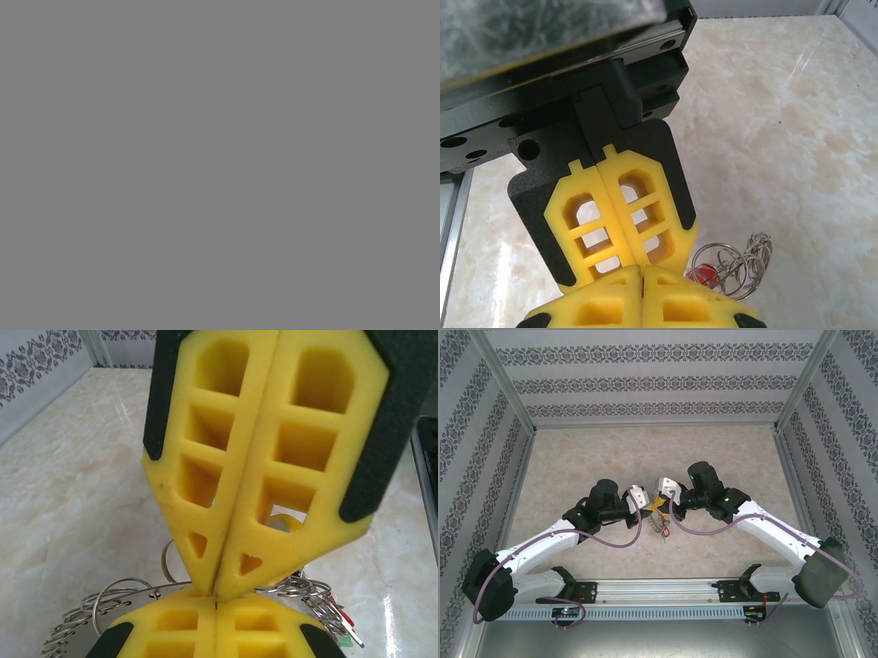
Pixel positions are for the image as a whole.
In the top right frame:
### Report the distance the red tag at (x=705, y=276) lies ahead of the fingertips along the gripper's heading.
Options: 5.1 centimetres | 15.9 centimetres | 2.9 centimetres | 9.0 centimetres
15.9 centimetres

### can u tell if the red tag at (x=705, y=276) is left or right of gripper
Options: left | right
right

